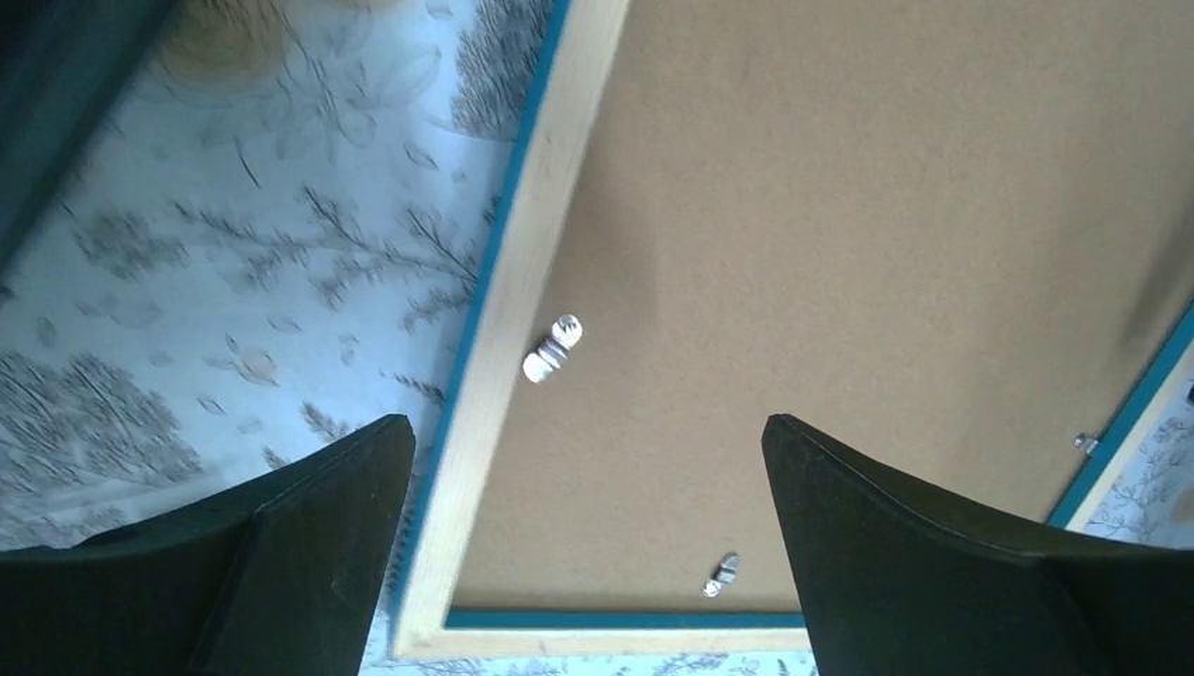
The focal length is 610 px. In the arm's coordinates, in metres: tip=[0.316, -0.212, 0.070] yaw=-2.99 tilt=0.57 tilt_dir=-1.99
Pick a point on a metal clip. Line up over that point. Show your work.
Metal clip: pixel (545, 359)
Going straight down, the gripper lands at: (542, 344)
Gap right in the image ≈ 0.000 m
Gap up in the image ≈ -0.005 m
Image right, in the arm's axes = (cos(yaw), sin(yaw)) = (cos(-2.99), sin(-2.99)) = (-0.989, -0.151)
Image up, in the arm's axes = (-sin(yaw), cos(yaw)) = (0.151, -0.989)
Move = gap right × image right + gap up × image up = 0.000 × (-0.989, -0.151) + (-0.005) × (0.151, -0.989) = (-0.001, 0.005) m
New position = tip + move = (0.316, -0.212) + (-0.001, 0.005) = (0.315, -0.207) m
Length of the move = √((-0.001)² + 0.005²) = 0.005 m
Lined up before the move (within 0.02 m)? 0.005 < 0.02, so yes
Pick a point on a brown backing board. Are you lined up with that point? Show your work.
Brown backing board: pixel (876, 245)
Going straight down, the gripper lands at: (542, 344)
Gap right in the image ≈ 0.121 m
Gap up in the image ≈ 0.025 m
Image right, in the arm's axes = (cos(yaw), sin(yaw)) = (cos(-2.99), sin(-2.99)) = (-0.989, -0.151)
Image up, in the arm's axes = (-sin(yaw), cos(yaw)) = (0.151, -0.989)
Move = gap right × image right + gap up × image up = 0.121 × (-0.989, -0.151) + 0.025 × (0.151, -0.989) = (-0.116, -0.043) m
New position = tip + move = (0.316, -0.212) + (-0.116, -0.043) = (0.200, -0.255) m
Length of the move = √((-0.116)² + (-0.043)²) = 0.124 m
Lined up (within 0.02 m)? 0.124 ≥ 0.02, so no
